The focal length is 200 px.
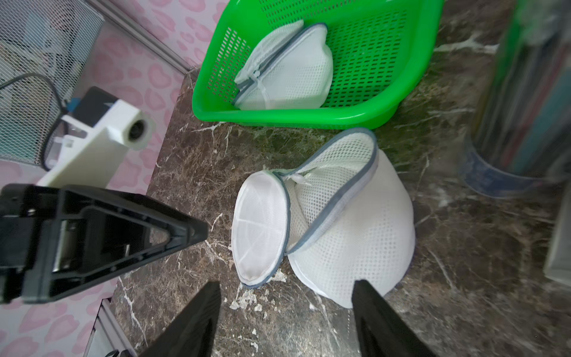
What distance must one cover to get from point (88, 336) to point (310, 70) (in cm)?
87.9

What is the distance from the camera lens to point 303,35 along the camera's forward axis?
1.018 feet

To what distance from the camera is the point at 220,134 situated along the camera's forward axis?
476mm

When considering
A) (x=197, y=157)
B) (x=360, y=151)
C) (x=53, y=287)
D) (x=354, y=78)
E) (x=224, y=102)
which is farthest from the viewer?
(x=197, y=157)

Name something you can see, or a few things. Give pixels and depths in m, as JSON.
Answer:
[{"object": "bag", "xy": [348, 232], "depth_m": 0.184}]

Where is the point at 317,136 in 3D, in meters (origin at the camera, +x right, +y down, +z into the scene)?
(0.055, -0.064, 0.320)

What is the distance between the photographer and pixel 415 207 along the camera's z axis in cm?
22.4

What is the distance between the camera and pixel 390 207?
18.5cm

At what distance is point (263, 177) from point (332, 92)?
0.18 metres

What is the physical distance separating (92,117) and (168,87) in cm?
62.1

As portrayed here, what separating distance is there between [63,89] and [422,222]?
0.69 meters

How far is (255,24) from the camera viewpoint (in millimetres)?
418

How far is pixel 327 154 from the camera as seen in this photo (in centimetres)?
21.8

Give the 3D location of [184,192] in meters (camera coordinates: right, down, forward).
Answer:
(-0.246, 0.031, 0.498)

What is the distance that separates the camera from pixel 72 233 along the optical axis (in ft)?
0.41

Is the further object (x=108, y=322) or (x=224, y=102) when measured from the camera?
(x=108, y=322)

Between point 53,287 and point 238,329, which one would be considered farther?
point 238,329

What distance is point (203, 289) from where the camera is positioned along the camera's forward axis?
0.299 ft
